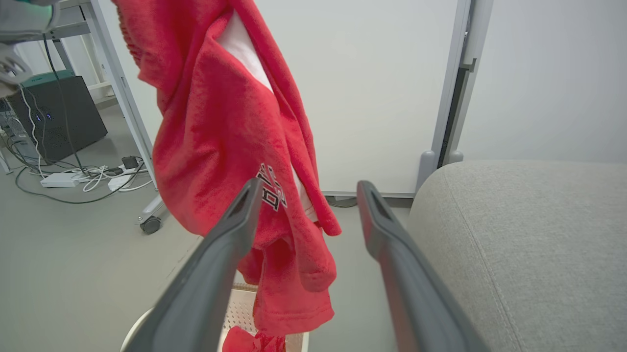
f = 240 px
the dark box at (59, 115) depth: 56 inches.
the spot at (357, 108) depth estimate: 27 inches.
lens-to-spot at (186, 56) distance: 5 inches.
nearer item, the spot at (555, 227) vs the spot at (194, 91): The spot at (194, 91).
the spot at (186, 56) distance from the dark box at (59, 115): 79 inches.
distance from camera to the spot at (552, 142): 26 inches.
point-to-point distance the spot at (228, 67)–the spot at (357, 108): 24 inches.
